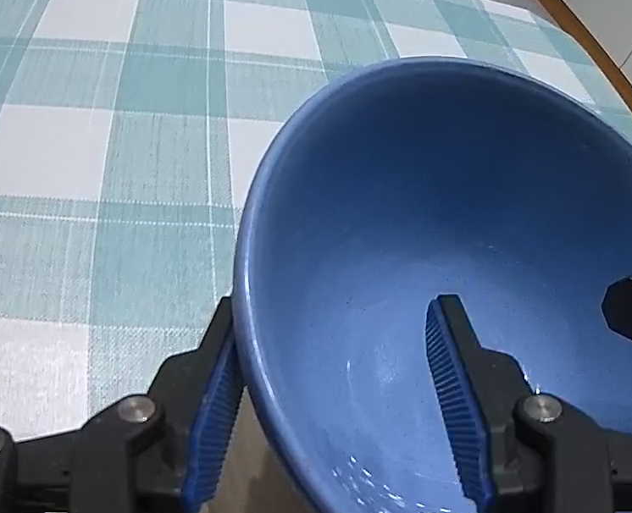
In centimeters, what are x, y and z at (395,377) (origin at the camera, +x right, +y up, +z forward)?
(2.6, -4.2, 17.2)

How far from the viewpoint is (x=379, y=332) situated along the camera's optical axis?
0.174 m

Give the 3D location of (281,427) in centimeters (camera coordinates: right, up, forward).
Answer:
(-0.6, -3.0, 8.6)

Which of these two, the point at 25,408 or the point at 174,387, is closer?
the point at 174,387

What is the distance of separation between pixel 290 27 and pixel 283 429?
384 millimetres

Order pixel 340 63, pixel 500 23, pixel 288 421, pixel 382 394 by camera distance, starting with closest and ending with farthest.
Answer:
1. pixel 288 421
2. pixel 382 394
3. pixel 340 63
4. pixel 500 23

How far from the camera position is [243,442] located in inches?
7.23

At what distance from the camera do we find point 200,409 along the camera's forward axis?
86mm

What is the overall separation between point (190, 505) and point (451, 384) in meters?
0.055

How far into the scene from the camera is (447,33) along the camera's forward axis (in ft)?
1.533

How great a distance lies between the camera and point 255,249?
10.4cm

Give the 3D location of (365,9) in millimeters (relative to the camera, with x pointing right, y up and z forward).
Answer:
(46, 231, 449)

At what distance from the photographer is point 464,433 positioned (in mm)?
87

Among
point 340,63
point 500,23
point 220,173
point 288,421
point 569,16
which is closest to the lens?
point 288,421

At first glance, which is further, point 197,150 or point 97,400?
point 197,150

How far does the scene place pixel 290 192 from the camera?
5.14 inches

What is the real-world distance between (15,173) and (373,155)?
21.1 cm

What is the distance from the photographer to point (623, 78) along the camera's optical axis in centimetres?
137.7

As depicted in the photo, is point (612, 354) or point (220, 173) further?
point (220, 173)

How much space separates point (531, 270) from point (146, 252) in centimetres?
18.1

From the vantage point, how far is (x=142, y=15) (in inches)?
14.30

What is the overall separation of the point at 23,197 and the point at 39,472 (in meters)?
0.222

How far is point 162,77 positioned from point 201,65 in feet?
0.106
